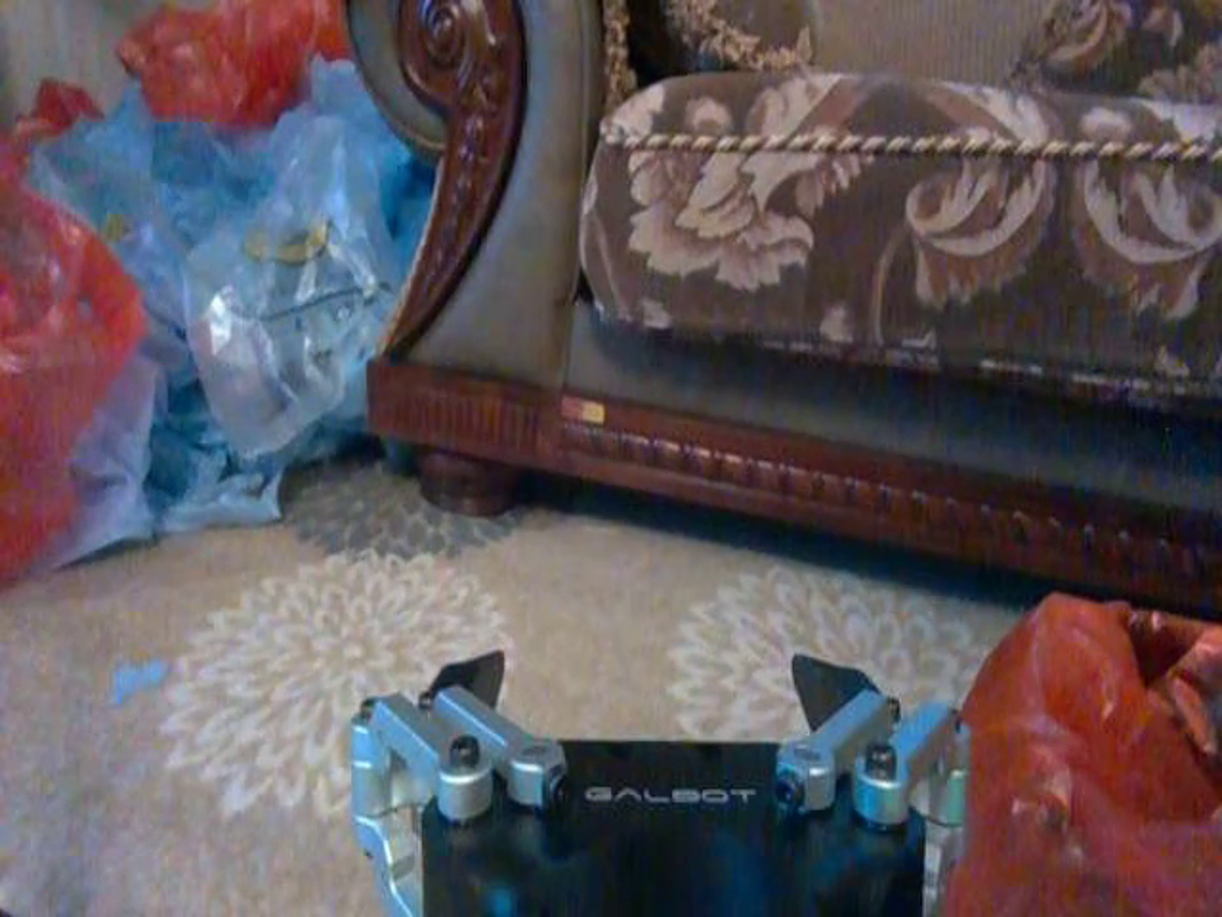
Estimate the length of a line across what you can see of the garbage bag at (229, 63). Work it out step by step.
Actual size ~ 32.8 cm
Edges: (125, 63), (308, 63)
Size in pixels = 308 - 125 = 183 px
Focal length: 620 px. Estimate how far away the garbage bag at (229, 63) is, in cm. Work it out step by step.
Depth = focal length * actual size / size in pixels = 620 * 32.8 / 183 = 111.1 cm
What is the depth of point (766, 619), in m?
0.772
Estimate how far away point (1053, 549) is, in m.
0.745
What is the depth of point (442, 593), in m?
0.740
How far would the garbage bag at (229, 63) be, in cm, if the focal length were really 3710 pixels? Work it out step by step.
Depth = focal length * actual size / size in pixels = 3710 * 32.8 / 183 = 665.0 cm
